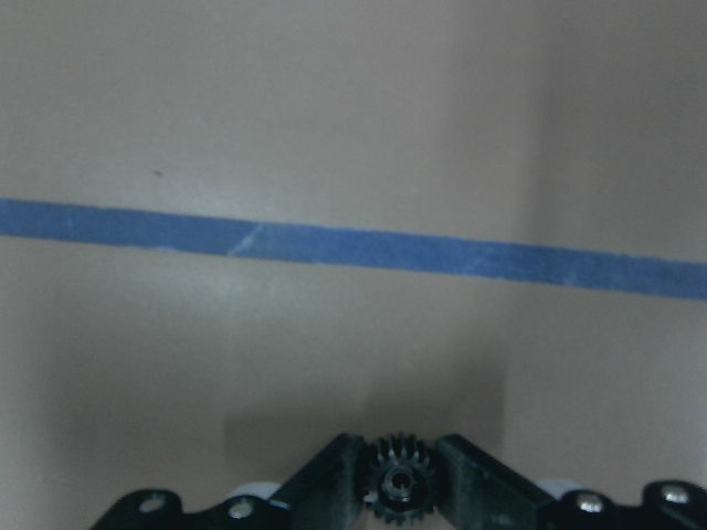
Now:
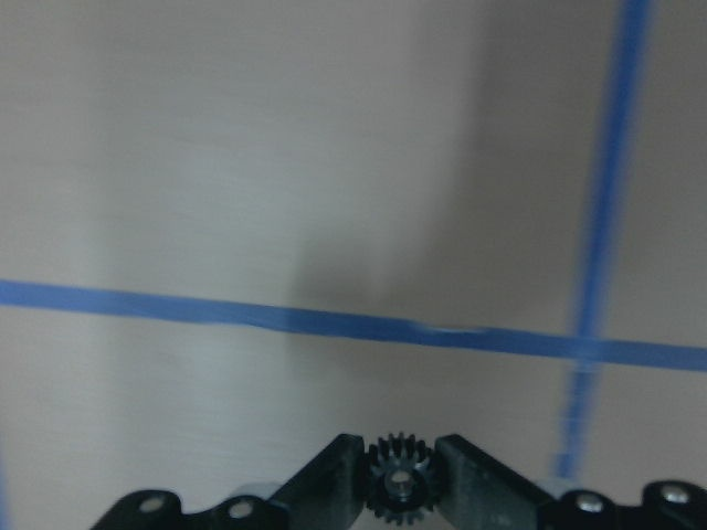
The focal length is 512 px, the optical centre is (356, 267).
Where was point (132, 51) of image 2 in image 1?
out of view
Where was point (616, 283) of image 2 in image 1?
out of view
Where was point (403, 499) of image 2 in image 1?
moved
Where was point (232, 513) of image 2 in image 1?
on the gripper
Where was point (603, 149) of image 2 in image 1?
out of view
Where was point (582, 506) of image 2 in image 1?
on the gripper
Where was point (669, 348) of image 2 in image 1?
[41, 211]
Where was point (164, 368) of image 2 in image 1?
out of view
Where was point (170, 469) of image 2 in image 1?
out of view
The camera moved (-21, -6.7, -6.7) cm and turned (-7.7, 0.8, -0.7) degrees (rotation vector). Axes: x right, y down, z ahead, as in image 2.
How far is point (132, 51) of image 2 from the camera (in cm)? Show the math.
Same point in image 1: out of view, so can't triangulate
Depth ≈ 17.3 cm
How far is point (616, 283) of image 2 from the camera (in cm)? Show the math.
Same point in image 1: out of view, so can't triangulate
Depth ≈ 19.4 cm
